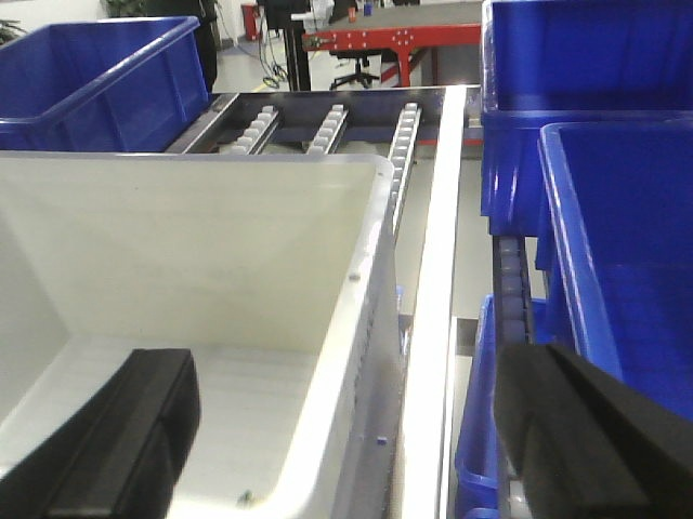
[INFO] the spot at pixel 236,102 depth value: 44.4 inches
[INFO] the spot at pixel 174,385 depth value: 4.0 inches
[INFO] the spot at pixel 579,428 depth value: 3.5 inches
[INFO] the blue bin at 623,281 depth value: 23.2 inches
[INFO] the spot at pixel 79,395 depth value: 21.0 inches
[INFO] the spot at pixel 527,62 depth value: 37.3 inches
